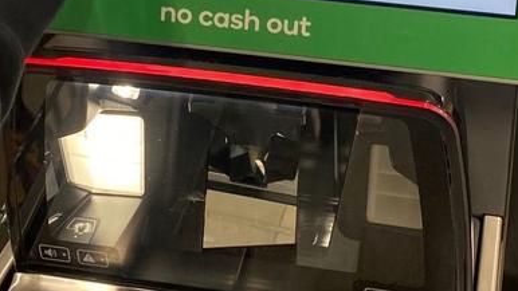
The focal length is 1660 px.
### Looking at this photo, what's the depth of the surface at (97, 146), in cm? No need to be exact.
roughly 103 centimetres

### What's the distance to the red light strip on scanner from the camera position, in cm? No need to be exact.
roughly 97 centimetres

### Estimate the camera's range to the surface at (85, 146). In cm, please. No need to be exact.
roughly 103 centimetres

### Q: distance between the red light strip on scanner @ (239, 83) and the surface at (97, 146), in cm? No need to be exact.
roughly 11 centimetres

### please estimate depth for the surface at (399, 35)
In cm, please. No need to be exact.
roughly 95 centimetres

